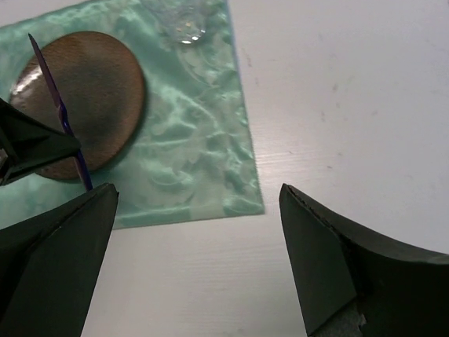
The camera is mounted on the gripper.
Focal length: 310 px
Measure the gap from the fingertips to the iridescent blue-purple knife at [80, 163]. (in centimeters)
The gap is 26.3 centimeters.

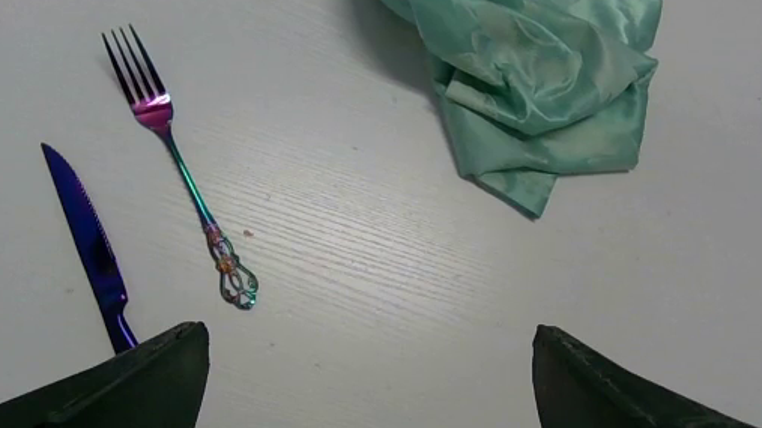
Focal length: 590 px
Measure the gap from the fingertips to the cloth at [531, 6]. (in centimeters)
The gap is 40.5 centimeters.

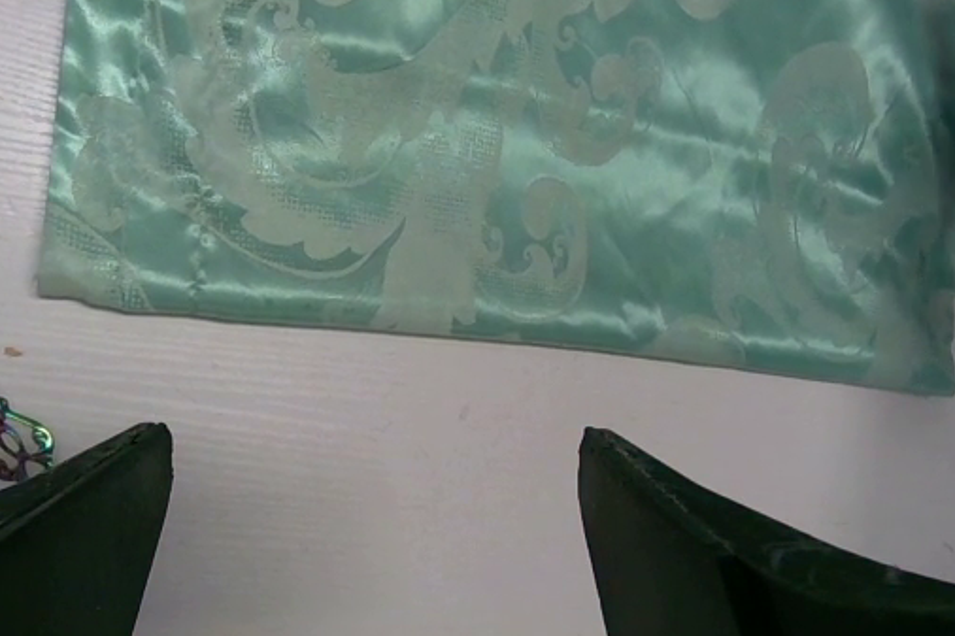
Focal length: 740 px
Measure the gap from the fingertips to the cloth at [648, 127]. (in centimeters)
The gap is 30.9 centimeters.

